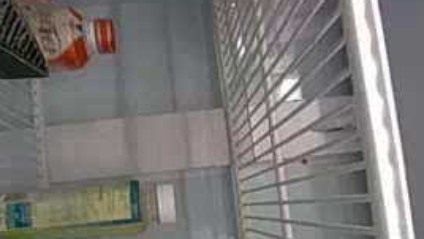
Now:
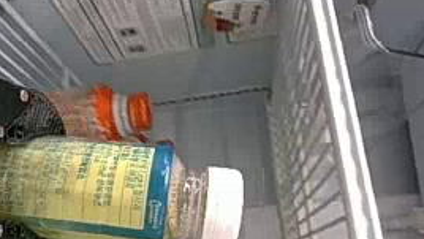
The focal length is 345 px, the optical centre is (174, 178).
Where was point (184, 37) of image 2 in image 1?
out of view
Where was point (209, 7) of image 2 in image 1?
out of view
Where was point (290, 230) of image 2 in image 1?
[236, 131]
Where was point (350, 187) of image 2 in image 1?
out of view
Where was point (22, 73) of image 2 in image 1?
out of view
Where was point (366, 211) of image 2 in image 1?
[366, 23]
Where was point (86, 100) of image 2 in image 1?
out of view
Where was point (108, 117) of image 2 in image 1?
out of view
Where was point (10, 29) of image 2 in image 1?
out of view
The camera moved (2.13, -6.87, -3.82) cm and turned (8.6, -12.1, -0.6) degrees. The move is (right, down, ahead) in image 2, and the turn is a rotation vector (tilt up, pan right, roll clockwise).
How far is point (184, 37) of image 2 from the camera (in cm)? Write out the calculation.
Match in image 1: out of view, so can't triangulate
Depth by eye ≈ 43.0 cm
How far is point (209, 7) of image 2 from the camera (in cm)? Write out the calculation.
Match in image 1: out of view, so can't triangulate
Depth by eye ≈ 37.6 cm
